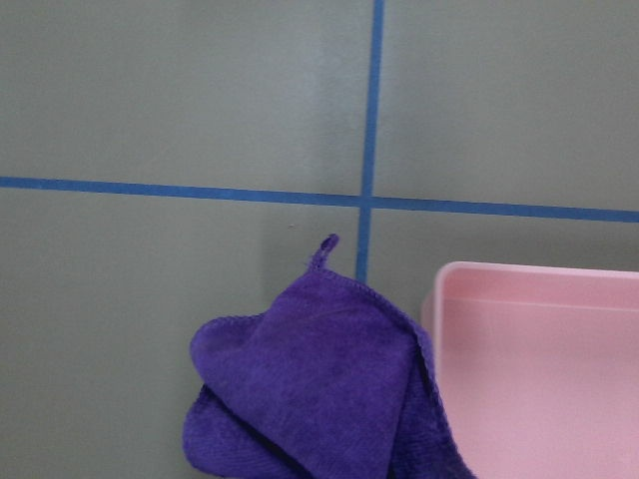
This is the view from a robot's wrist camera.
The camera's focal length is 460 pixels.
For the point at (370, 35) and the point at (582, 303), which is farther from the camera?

point at (370, 35)

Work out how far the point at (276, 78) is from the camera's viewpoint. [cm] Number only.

42.5

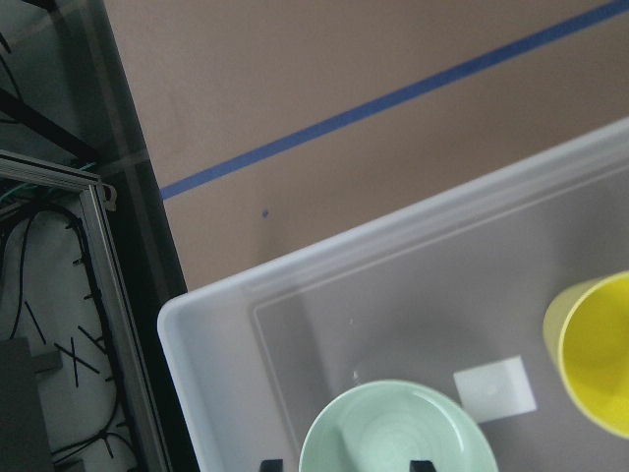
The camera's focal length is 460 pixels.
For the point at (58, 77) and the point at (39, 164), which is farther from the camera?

point at (58, 77)

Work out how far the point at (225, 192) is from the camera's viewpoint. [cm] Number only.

36.0

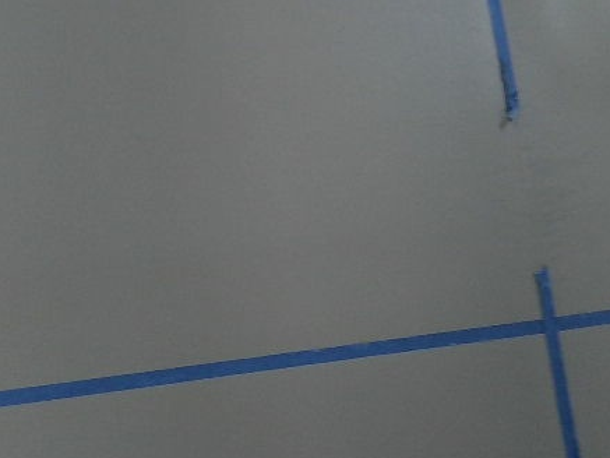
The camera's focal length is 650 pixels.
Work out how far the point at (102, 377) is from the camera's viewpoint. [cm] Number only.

40.6

